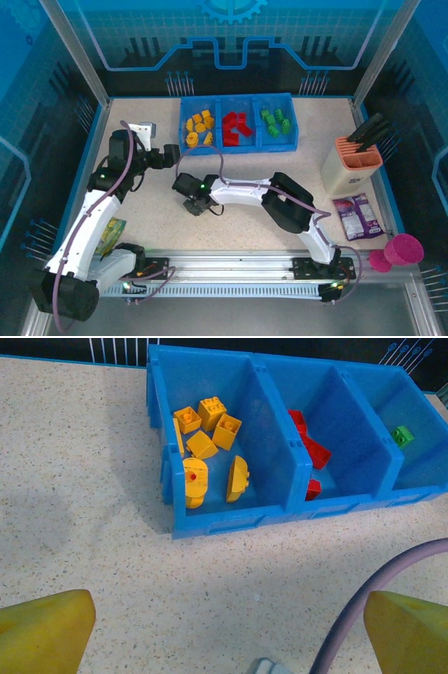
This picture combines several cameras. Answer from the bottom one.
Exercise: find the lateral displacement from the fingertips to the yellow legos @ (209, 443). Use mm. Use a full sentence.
The left/right gap between the gripper fingers and the yellow legos @ (209, 443) measures 29 mm left.
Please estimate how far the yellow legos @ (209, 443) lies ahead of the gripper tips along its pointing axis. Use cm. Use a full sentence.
The forward offset of the yellow legos @ (209, 443) from the gripper's fingertips along the gripper's pointing direction is 33.8 cm.
